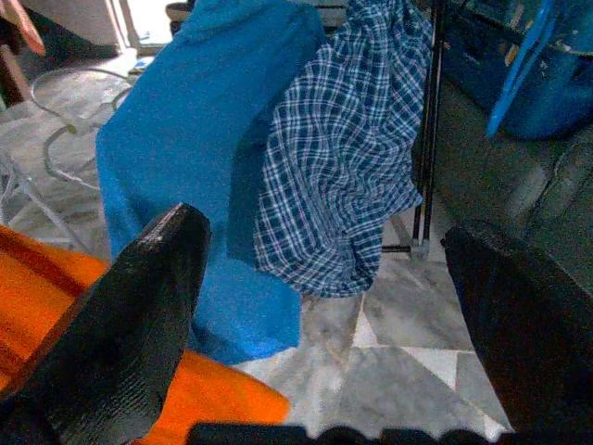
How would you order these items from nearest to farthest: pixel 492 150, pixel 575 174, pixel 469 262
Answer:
pixel 469 262 → pixel 575 174 → pixel 492 150

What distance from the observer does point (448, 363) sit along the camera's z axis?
33.65 inches

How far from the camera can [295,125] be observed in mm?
371

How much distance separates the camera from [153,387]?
7.2 centimetres

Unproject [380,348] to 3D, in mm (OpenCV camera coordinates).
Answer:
(196, 305, 884)

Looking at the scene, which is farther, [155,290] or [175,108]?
[175,108]

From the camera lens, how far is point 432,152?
0.97 metres

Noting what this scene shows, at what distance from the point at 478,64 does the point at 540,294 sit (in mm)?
1013

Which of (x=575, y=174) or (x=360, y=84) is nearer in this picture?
(x=360, y=84)

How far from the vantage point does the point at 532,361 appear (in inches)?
2.73

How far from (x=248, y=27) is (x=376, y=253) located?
1.154ft

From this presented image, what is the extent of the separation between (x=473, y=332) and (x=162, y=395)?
2.86 inches

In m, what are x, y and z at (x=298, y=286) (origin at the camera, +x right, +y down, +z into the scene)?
(0.002, 0.085, 0.471)

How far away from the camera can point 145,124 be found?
15.70 inches

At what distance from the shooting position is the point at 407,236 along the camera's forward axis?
3.780ft

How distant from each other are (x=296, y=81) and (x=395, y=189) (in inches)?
9.81

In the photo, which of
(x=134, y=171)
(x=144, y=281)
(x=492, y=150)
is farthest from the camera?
(x=492, y=150)

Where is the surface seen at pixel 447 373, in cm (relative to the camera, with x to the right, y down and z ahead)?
(33.7, 34.5, 83.8)

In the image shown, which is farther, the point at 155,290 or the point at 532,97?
the point at 532,97

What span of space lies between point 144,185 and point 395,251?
843 millimetres

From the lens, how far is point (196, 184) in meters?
0.47

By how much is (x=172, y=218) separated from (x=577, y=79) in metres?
0.86

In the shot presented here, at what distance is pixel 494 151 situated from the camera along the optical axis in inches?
34.42
